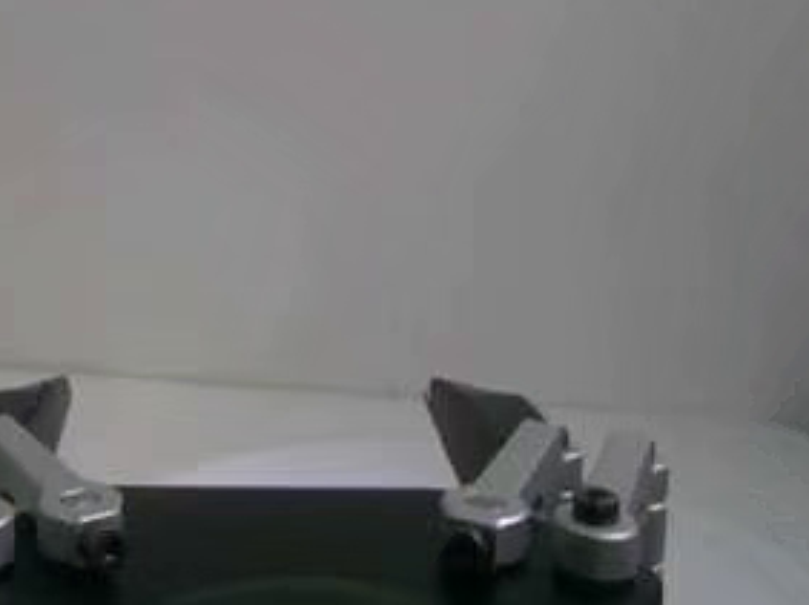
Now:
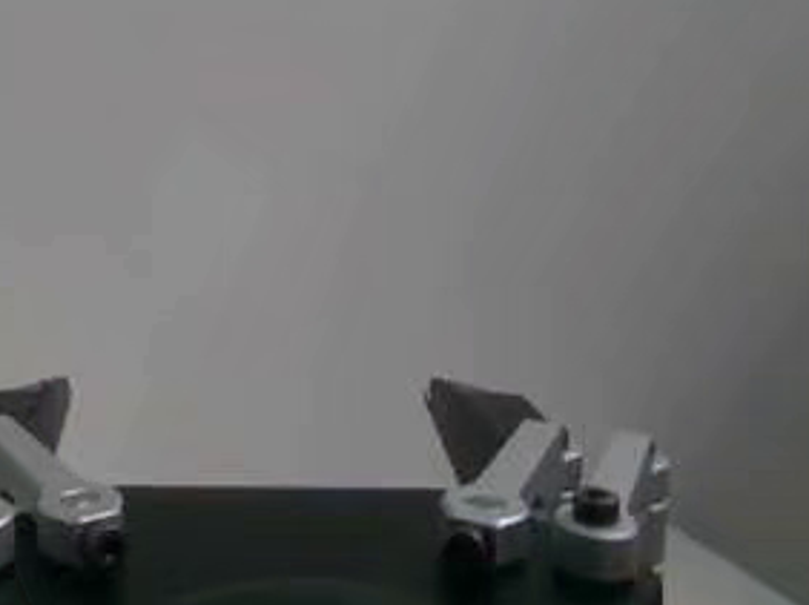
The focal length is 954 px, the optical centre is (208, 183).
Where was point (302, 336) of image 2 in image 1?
[466, 224]
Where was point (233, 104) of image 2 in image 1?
out of view
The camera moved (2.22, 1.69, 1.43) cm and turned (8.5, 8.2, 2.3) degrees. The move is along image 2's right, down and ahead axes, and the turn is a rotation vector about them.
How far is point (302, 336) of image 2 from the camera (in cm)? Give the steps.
Same point in image 1: (466, 224)
Lens distortion: small
With the camera's turn undone = (466, 224) rotated by (-8.5, -8.2, -2.3) degrees = (331, 357)
Shift in x = 331 − 302 = 29 px
Pixels from centre = 331 − 208 = 123 px
Depth = (focal length × move right − pixels from centre × move ahead) / shift = (954 × 2.22 − 123 × 1.43) / 29 = (2117.88 − 175.89) / 29 = 1941.99 / 29 = 67.0 cm
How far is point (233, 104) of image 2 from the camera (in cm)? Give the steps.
Same point in image 1: out of view, so can't triangulate
Depth ≈ 66.2 cm
